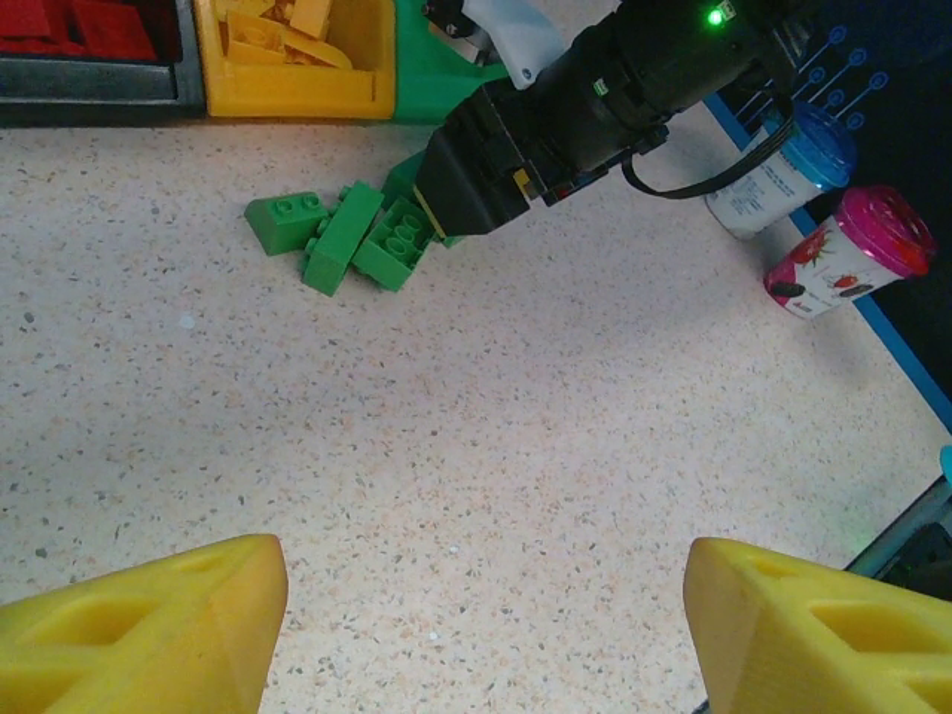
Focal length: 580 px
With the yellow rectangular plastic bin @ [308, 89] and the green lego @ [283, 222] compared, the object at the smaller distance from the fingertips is the green lego.
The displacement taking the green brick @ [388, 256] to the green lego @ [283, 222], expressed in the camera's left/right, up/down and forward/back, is 0.054 meters to the left, 0.016 meters up and 0.016 meters back.
